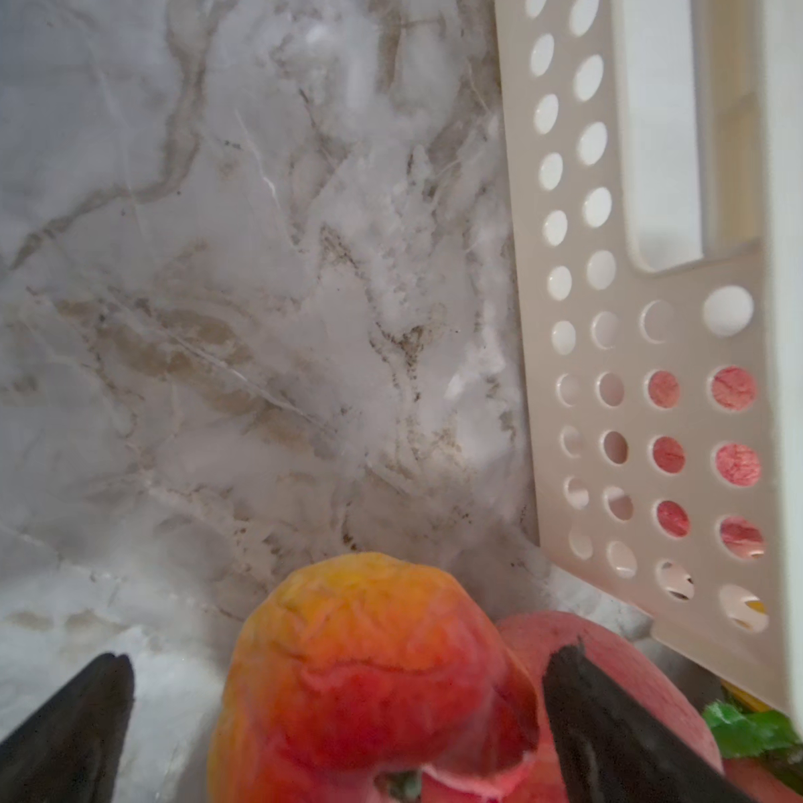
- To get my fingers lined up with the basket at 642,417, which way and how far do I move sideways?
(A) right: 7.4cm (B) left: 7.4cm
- A
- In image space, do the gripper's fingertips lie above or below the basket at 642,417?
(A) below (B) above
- A
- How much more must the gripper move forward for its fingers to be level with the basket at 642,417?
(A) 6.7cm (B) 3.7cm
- B
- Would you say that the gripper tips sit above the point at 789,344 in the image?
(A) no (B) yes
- A
